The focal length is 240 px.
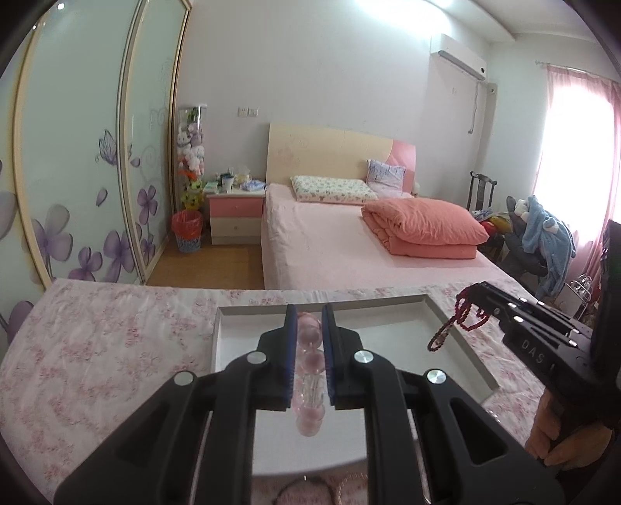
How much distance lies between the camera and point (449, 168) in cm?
242.9

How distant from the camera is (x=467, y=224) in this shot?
3.919 ft

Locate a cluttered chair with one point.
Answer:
(539, 232)

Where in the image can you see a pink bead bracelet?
(309,345)

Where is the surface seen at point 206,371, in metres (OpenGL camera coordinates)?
(-0.121, -0.138, -0.237)

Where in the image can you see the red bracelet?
[461, 318]

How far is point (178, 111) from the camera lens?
1.52 m

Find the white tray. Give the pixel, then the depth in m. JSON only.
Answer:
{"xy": [232, 333], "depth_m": 0.290}

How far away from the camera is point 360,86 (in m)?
1.82

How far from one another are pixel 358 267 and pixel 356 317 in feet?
2.51

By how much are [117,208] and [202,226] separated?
918mm

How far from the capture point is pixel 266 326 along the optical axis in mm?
304

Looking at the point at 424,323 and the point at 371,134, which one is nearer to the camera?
the point at 424,323

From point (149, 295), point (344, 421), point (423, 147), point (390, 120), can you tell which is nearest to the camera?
point (344, 421)

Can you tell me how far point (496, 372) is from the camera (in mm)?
251

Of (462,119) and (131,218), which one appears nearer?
(131,218)

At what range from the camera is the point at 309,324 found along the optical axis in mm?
125

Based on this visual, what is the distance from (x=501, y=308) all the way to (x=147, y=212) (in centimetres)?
188.5

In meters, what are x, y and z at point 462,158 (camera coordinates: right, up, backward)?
(1.929, 1.199, -2.397)

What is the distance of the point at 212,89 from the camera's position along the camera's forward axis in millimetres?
1587

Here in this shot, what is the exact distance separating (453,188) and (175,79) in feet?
10.86
